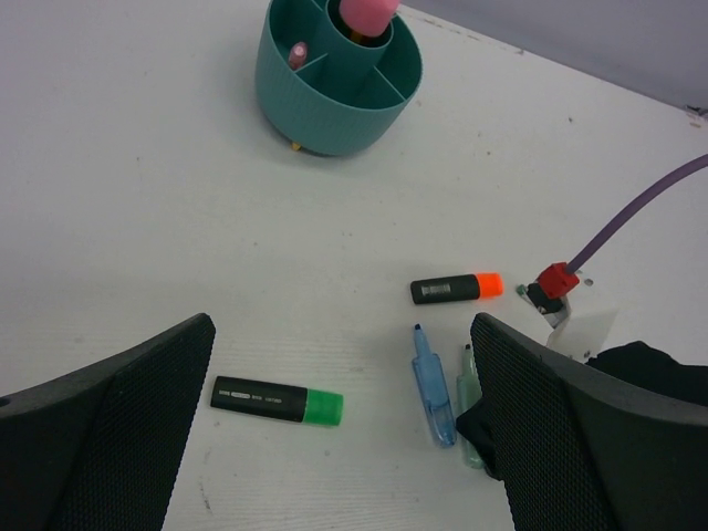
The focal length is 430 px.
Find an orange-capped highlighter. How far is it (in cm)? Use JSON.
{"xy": [456, 289], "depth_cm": 44.1}
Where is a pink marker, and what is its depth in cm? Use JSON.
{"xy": [297, 52], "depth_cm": 35.3}
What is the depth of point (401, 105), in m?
0.38
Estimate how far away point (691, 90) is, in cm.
78.0
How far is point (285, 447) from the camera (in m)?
0.35
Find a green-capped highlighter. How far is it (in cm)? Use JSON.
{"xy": [277, 401], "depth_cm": 34.0}
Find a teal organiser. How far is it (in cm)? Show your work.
Location: (332, 105)
Edge pixels: (257, 61), (412, 96)
Size in pixels = sqrt((412 - 257)^2 + (96 - 61)^2) = 159 px
Actual size ≈ 14.3 cm
Distance from the camera = focal length * actual size / size in pixels = 430 * 14.3 / 159 = 38.7 cm
